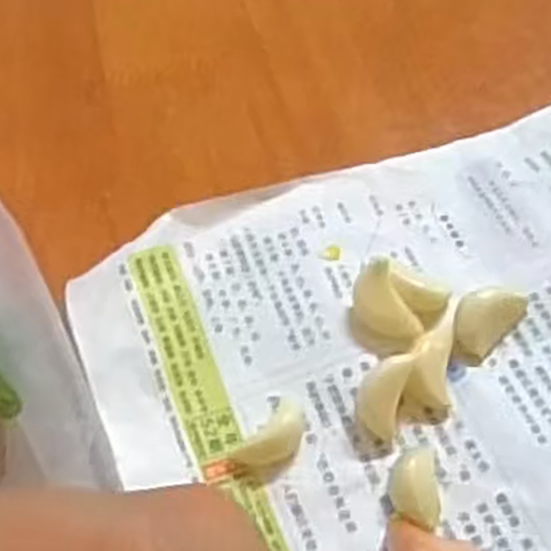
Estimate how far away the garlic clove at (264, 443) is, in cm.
32.0
